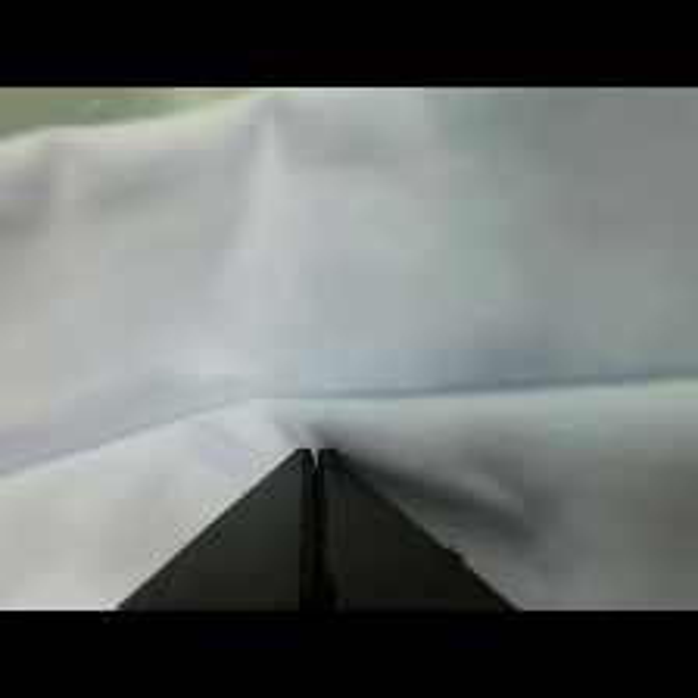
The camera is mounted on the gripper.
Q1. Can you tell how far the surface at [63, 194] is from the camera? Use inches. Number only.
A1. 6.1

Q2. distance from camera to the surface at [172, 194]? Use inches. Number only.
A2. 6.5

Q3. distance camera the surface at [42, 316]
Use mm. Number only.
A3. 158

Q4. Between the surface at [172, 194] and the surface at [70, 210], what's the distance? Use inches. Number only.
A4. 0.9

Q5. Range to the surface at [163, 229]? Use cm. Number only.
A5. 16.5

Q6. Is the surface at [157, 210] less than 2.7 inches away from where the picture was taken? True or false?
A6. false

